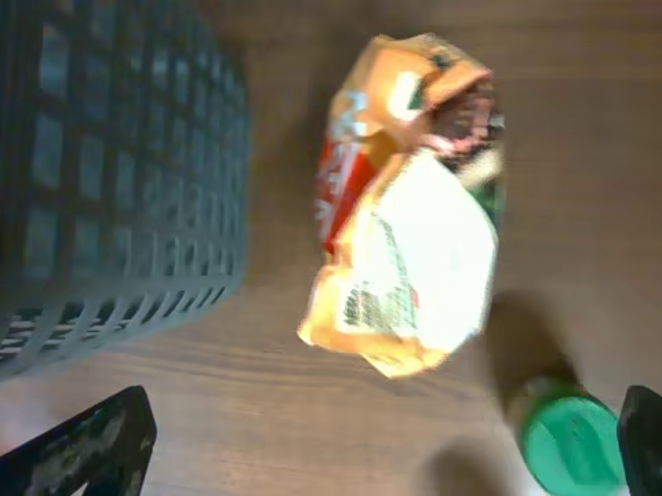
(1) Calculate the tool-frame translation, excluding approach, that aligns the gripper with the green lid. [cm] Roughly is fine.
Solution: Move the gripper 11 cm to the right and 15 cm down.
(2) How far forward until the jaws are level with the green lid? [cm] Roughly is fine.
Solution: 13 cm forward.
